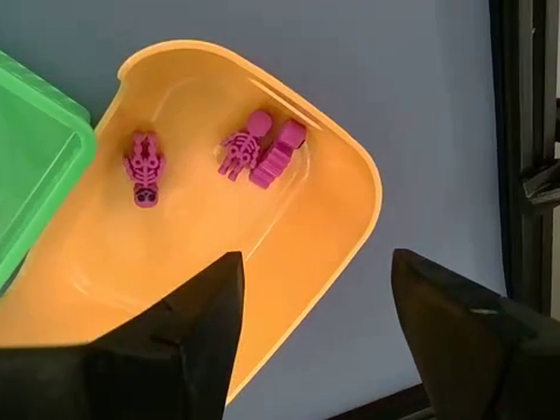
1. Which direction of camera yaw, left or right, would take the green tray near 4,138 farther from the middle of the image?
Right
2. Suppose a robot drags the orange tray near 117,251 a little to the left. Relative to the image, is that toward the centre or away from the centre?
Away from the centre
